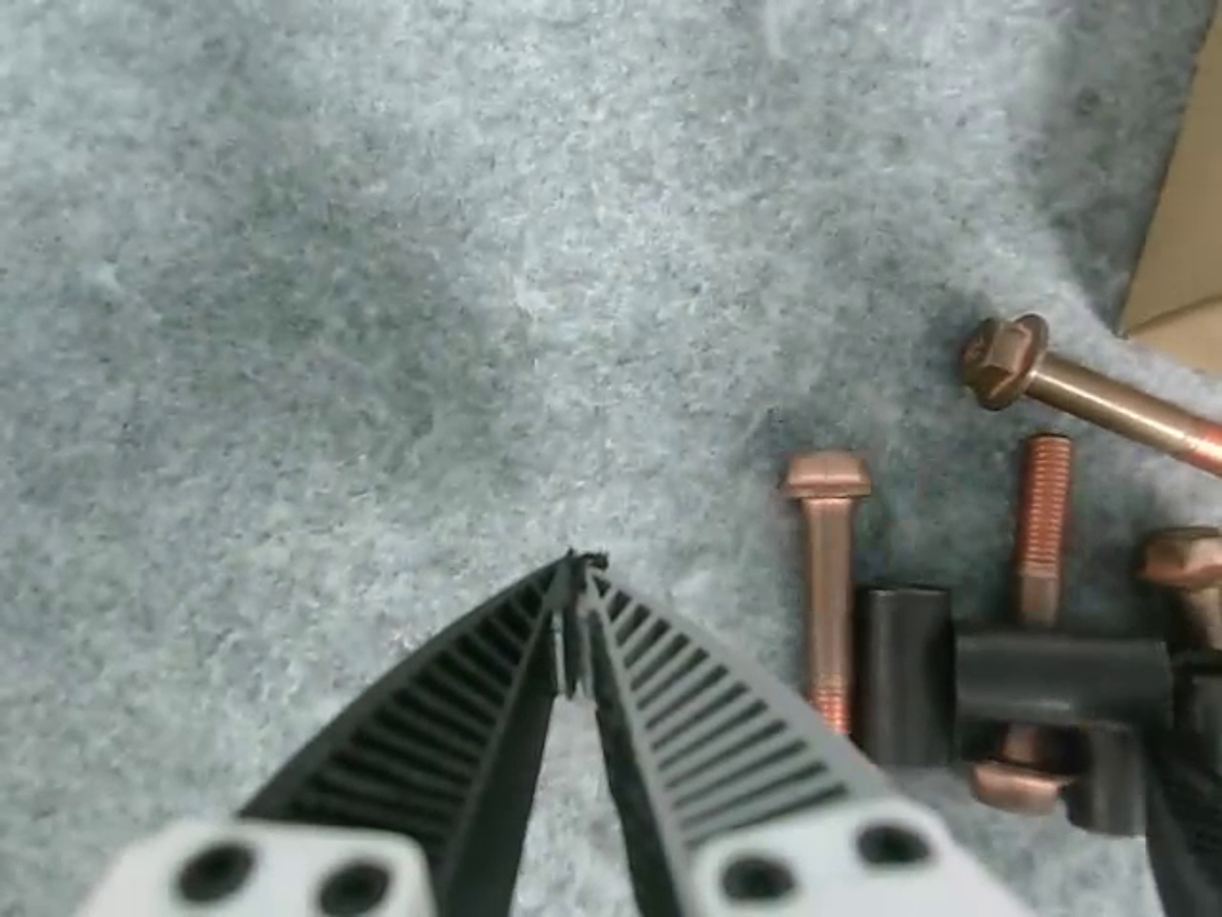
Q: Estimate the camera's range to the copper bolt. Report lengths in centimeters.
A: 17.1 cm
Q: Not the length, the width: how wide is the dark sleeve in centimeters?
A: 1.9 cm
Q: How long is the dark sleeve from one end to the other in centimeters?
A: 3.4 cm
